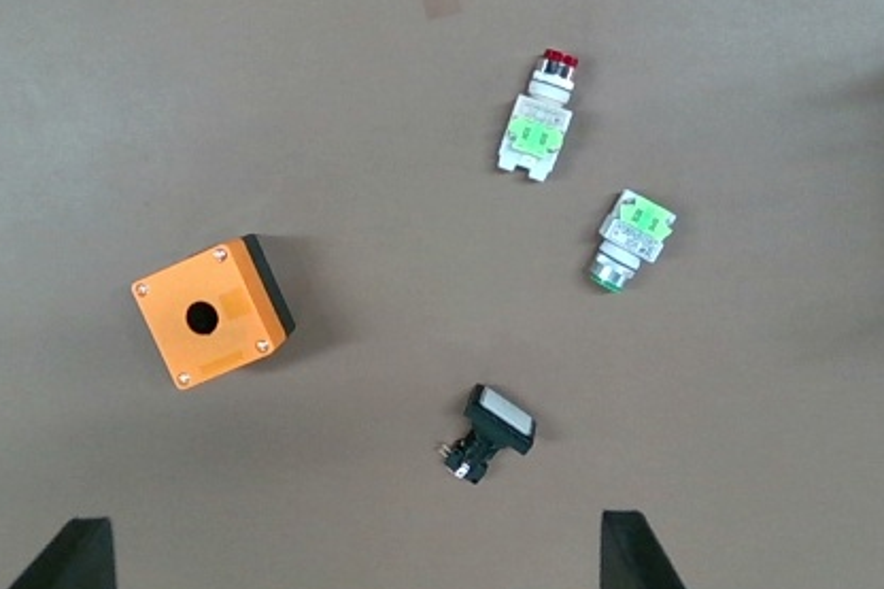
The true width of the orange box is 8.9 centimeters.
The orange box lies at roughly 53.1 centimeters from the camera.
